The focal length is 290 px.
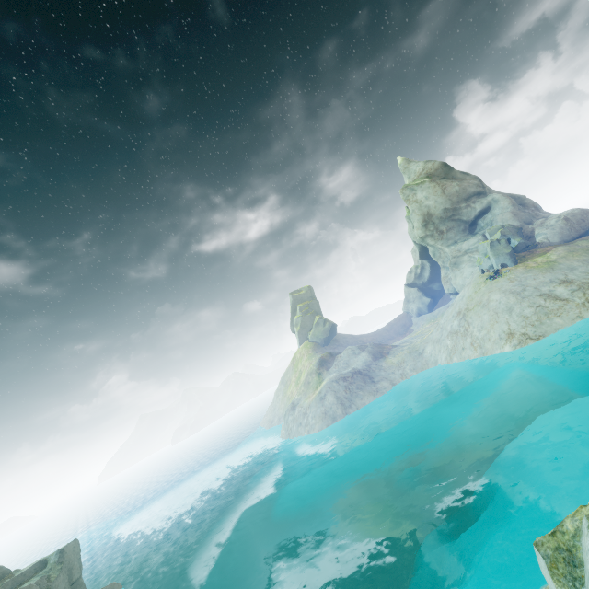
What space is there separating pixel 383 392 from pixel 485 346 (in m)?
13.8

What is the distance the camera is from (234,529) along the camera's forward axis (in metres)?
38.4

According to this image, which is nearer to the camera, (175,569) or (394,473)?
(394,473)

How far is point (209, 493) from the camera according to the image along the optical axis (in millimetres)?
61094

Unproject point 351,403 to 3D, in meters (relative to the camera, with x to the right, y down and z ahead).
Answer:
(7.66, 14.77, 39.88)

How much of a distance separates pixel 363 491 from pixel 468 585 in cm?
2066

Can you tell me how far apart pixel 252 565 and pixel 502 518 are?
29.1 m

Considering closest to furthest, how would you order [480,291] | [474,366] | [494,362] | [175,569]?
[494,362] < [474,366] < [480,291] < [175,569]

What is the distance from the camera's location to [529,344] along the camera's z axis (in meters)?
27.6

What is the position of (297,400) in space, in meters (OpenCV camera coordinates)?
(0.53, 17.58, 48.72)

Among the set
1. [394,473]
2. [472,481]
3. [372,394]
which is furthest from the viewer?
[372,394]

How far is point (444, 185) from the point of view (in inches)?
1966

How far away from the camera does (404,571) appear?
826 inches

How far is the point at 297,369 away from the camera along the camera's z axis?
220ft

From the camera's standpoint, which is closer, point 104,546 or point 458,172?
point 458,172

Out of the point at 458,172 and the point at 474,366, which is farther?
the point at 458,172

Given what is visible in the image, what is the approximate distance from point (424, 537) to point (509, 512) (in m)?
6.84

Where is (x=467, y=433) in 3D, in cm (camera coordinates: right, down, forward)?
(1525, 1226, 2589)

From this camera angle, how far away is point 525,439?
56.9ft

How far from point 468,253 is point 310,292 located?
133 feet

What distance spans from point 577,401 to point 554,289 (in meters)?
17.2

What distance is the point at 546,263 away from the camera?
3344 centimetres

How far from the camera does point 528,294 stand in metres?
31.1
